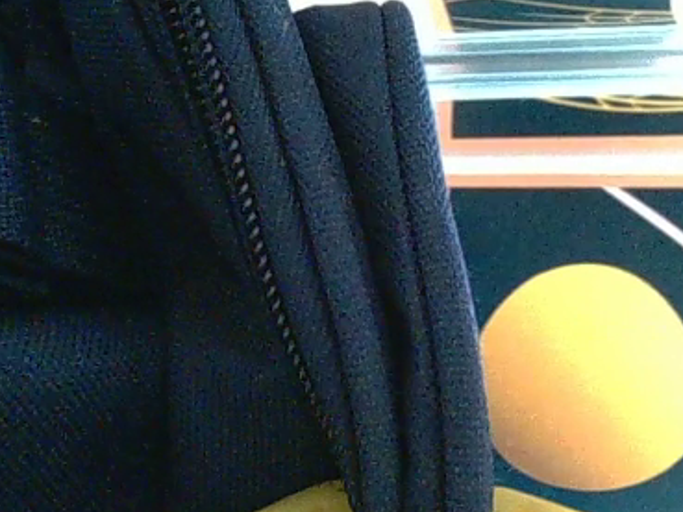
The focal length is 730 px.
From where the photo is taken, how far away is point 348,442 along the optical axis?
78mm

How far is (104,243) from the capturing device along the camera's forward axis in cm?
12.1

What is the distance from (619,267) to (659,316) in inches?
1.95

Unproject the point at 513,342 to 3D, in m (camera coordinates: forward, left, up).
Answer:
(0.581, -0.139, -0.070)

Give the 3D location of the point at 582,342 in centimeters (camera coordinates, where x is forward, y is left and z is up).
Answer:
(56.6, -19.1, -6.9)

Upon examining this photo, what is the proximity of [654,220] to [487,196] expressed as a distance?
134 millimetres

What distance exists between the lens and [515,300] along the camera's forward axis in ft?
1.92

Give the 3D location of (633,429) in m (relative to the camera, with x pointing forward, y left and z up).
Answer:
(0.546, -0.225, -0.134)

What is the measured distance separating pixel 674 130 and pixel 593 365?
7.87 inches

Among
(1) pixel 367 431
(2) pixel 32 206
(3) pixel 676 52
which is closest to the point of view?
(1) pixel 367 431

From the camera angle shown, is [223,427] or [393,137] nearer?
[393,137]

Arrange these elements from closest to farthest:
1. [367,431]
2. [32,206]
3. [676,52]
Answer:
[367,431], [32,206], [676,52]

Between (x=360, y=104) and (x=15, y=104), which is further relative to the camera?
(x=15, y=104)

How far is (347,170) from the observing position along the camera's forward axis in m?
0.08

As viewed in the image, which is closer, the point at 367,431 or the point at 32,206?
the point at 367,431

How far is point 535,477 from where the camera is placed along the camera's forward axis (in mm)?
560

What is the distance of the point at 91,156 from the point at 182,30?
0.04 metres

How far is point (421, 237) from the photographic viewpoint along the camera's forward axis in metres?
0.08

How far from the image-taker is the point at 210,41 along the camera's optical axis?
3.26 inches

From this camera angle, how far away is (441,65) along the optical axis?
0.61 meters

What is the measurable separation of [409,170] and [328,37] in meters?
0.02

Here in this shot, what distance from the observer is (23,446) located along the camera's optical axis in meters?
0.11

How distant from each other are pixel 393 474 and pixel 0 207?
0.229 feet
